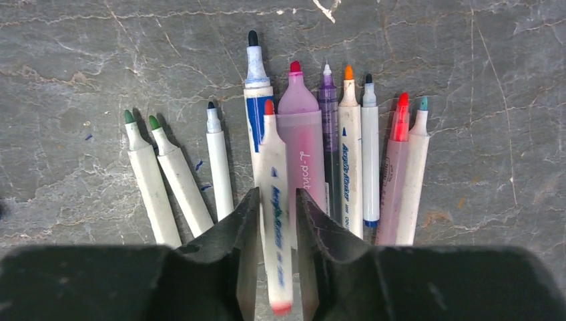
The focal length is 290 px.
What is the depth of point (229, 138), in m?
0.16
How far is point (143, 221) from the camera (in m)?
0.17
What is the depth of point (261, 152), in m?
0.14
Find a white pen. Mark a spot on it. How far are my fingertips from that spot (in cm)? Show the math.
Where the fingertips would meet: at (278, 194), depth ≈ 15.0 cm
White pen: at (370, 112), depth ≈ 15.1 cm
Ahead = object depth − fingertip depth = 15.1 − 15.0 = 0.1 cm
Right of the fingertips ≈ 4.8 cm
Down from the fingertips ≈ -4.3 cm
Straight-line distance = √(ahead² + right² + down²) = √(0.1² + 4.8² + (-4.3)²) = 6.4 cm
